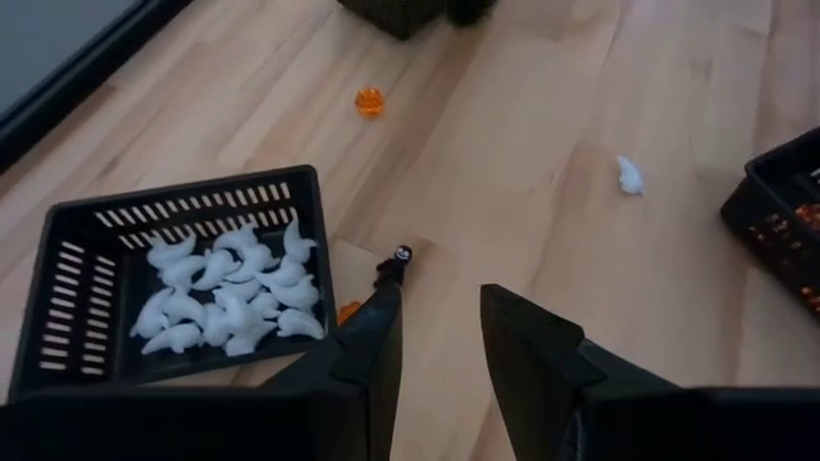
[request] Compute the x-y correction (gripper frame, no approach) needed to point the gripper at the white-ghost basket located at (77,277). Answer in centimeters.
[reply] The gripper should go 20.6 cm to the left and 5.0 cm down.
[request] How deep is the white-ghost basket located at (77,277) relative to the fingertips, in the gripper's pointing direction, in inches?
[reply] 4.7 in or so.
